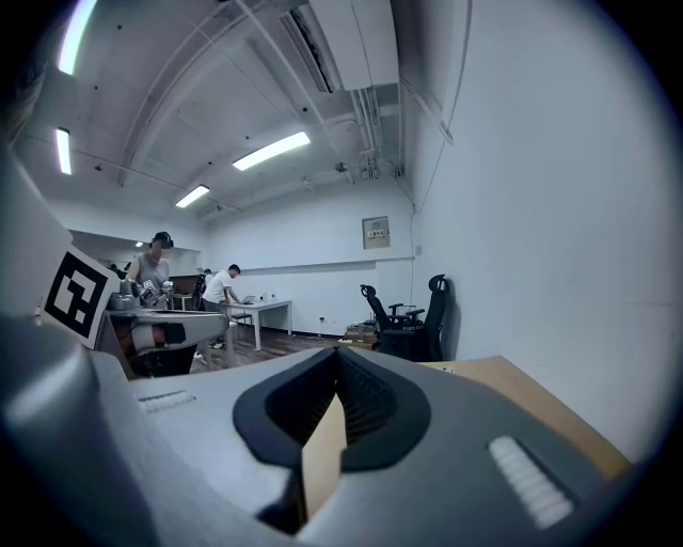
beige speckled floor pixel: not in frame
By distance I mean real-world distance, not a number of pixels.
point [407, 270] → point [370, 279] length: 0.61 m
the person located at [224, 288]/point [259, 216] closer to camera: the person located at [224, 288]
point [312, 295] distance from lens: 3.04 m
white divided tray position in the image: can't see any white divided tray
